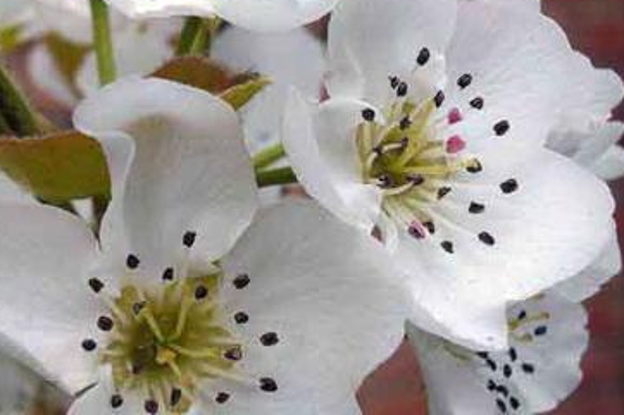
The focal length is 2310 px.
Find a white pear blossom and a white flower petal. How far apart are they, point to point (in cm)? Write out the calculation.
White pear blossom: pixel (450, 143), depth ≈ 19.0 cm
White flower petal: pixel (504, 243), depth ≈ 18.4 cm
Gap in the image plane ≈ 0.9 cm
Depth gap = 19.0 - 18.4 = 0.6 cm
Distance = √(gap in the image plane² + depth gap²) = √(0.9² + 0.6²) = 1.1 cm
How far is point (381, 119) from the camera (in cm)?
18.5
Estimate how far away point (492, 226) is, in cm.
18.6
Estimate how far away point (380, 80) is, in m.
0.186
